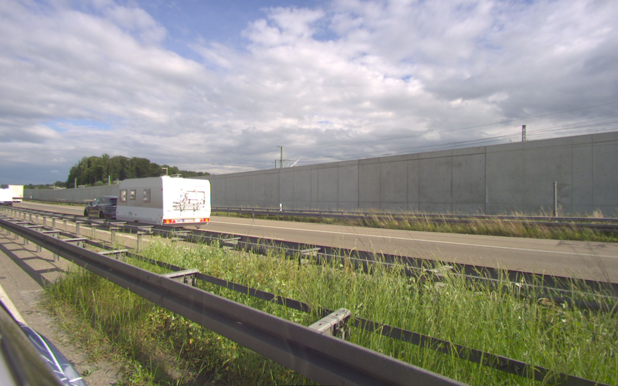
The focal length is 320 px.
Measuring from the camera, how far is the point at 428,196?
79.2 feet

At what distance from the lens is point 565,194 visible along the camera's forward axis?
1887 cm

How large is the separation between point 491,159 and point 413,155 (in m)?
5.43

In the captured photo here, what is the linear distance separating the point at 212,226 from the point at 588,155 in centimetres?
2083

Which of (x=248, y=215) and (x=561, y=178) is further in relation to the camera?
(x=561, y=178)

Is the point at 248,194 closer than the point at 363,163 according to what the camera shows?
Yes

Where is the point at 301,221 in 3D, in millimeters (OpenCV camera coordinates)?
(-201, 2279, 25300)

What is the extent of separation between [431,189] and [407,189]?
1.88m

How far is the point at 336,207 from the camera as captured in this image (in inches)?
1172

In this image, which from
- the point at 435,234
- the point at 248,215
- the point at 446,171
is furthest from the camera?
the point at 446,171

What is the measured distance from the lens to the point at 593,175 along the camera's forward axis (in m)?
18.1

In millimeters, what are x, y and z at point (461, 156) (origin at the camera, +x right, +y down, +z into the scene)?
(11137, -2416, 22703)

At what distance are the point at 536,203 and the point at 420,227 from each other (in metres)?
8.03

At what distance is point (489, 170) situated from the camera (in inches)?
848

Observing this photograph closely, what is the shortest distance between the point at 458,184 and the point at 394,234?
10073mm

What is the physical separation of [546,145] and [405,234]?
11.7m

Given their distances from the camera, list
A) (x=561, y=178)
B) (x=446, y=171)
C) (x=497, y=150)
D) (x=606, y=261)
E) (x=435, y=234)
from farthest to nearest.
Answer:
1. (x=446, y=171)
2. (x=497, y=150)
3. (x=561, y=178)
4. (x=435, y=234)
5. (x=606, y=261)

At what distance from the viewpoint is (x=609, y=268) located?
7238mm

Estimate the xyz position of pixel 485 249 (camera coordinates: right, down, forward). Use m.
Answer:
(5.78, 1.78, 10.25)

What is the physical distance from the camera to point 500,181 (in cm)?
2111

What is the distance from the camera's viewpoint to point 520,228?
1512cm

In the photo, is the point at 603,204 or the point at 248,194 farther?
the point at 603,204

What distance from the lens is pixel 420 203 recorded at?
2455cm
